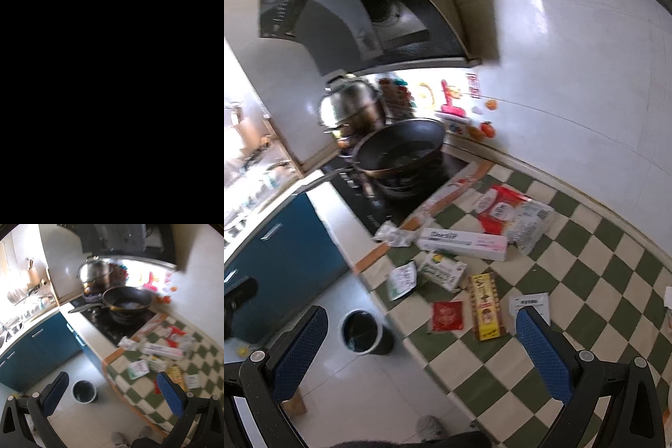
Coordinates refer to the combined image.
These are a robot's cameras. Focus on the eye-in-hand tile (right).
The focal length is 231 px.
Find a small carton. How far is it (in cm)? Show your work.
Location: (442, 271)
Edges: (435, 283), (448, 258)
Size in pixels = sqrt((448 - 435)**2 + (283 - 258)**2) = 28 px
Real size ~ 5.1 cm
Depth = focal length * real size / size in pixels = 231 * 5.1 / 28 = 42.1 cm
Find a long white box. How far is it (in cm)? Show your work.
Location: (462, 243)
Edges: (460, 255), (463, 230)
Size in pixels = sqrt((463 - 460)**2 + (255 - 230)**2) = 25 px
Real size ~ 4.4 cm
Depth = focal length * real size / size in pixels = 231 * 4.4 / 25 = 40.7 cm
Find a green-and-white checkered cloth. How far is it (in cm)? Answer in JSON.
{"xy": [588, 273], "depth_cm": 31.4}
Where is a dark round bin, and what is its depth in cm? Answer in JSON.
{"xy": [361, 332], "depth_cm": 112.5}
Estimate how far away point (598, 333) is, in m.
0.255
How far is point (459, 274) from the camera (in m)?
0.386
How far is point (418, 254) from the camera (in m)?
0.466
